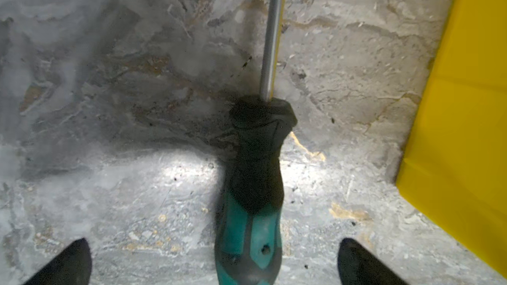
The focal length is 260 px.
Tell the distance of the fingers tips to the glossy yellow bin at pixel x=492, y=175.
About 11.2 cm from the glossy yellow bin at pixel x=492, y=175.
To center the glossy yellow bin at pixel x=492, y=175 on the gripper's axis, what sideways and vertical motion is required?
Aligning the claw with the glossy yellow bin at pixel x=492, y=175 in the gripper frame takes 10.8 cm right and 2.3 cm up.
